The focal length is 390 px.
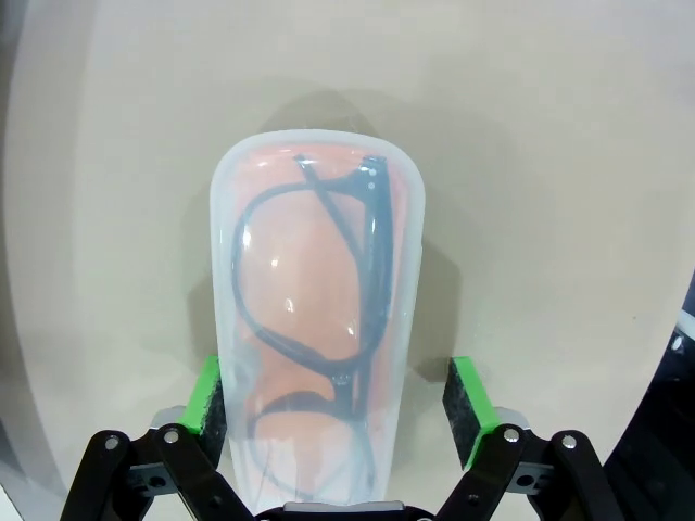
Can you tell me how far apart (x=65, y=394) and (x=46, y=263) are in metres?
0.068

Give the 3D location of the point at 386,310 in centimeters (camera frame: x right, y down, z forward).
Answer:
(1.1, 1.3, 11.9)

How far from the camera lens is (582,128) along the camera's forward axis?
128mm

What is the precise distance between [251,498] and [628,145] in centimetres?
21.8

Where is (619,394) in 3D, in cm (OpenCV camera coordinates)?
(15.1, 7.0, 17.3)

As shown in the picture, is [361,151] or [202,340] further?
[202,340]

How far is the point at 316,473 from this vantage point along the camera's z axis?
0.441 feet

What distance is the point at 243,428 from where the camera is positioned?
129 mm

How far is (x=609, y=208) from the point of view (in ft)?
0.455

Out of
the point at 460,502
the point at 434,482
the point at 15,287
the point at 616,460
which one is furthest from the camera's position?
the point at 616,460

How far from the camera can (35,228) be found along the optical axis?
0.407 ft

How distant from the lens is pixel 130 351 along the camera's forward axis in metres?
0.144

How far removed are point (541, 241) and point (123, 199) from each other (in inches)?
6.24

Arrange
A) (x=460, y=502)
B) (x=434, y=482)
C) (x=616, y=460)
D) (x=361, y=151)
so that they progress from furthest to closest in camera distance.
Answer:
(x=616, y=460), (x=434, y=482), (x=361, y=151), (x=460, y=502)

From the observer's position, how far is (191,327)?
142mm

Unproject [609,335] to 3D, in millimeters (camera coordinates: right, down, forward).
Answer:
(127, 33, 159)

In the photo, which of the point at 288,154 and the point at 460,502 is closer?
the point at 460,502

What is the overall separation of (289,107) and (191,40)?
4.3 cm

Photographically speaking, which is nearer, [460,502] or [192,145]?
[460,502]

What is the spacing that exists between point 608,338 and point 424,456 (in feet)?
0.352

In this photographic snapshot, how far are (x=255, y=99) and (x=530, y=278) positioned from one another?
122 mm

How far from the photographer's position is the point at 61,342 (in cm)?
14.1

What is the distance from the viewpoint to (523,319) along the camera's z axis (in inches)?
5.96
